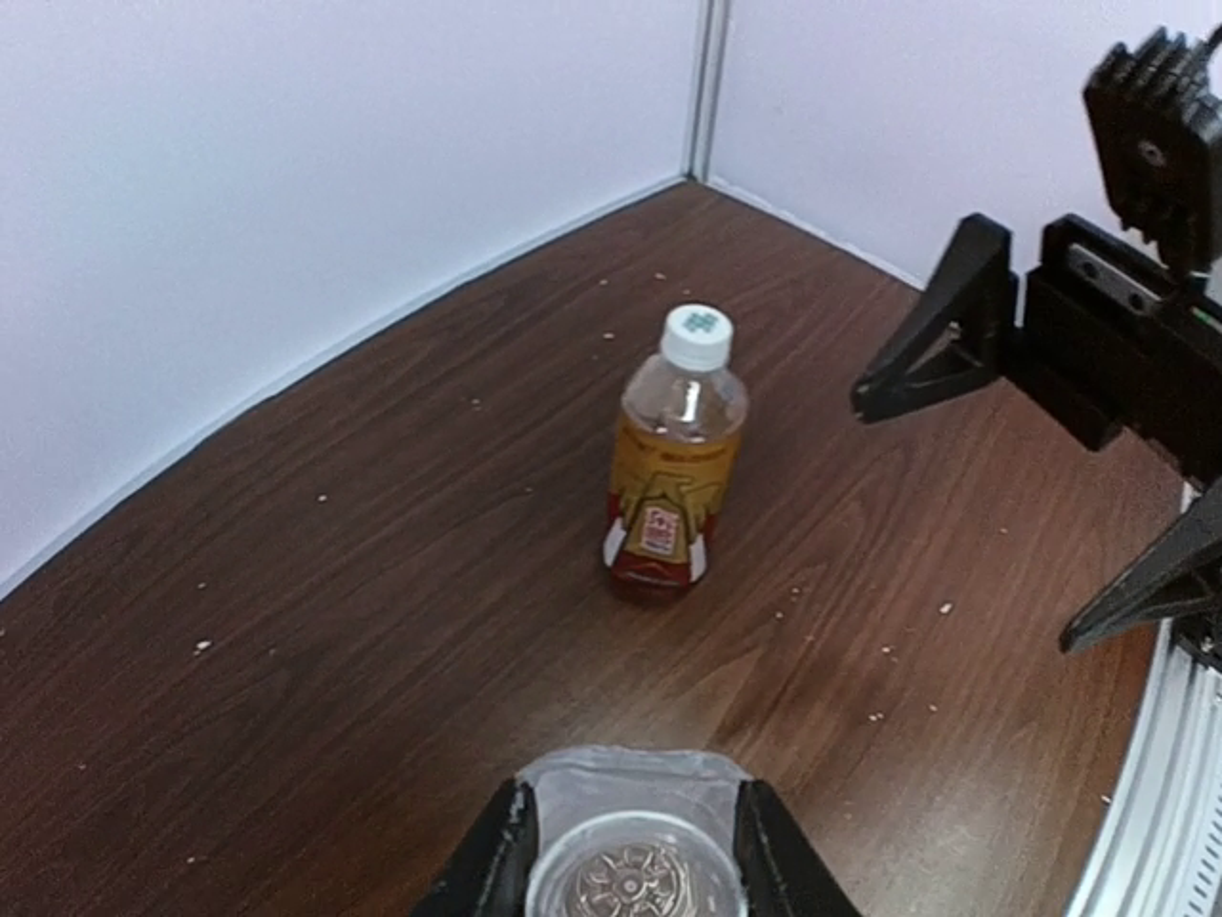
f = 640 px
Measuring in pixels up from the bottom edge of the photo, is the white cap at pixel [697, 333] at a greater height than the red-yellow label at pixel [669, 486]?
yes

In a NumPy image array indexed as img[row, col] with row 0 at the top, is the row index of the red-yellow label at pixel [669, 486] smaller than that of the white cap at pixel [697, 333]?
no

